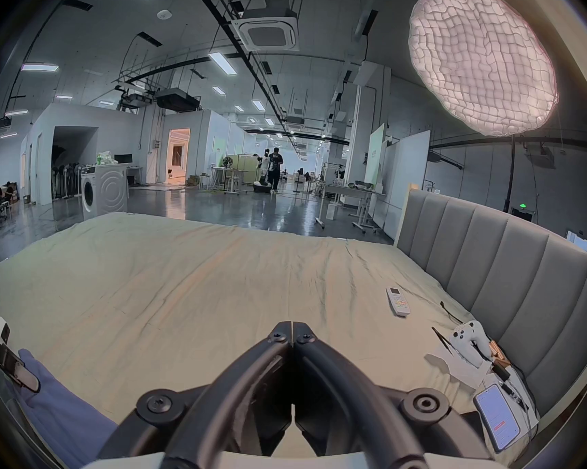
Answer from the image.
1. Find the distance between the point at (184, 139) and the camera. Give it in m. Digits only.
6.07
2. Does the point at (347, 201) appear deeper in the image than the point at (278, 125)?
no
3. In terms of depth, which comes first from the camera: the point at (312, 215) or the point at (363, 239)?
point at (363, 239)
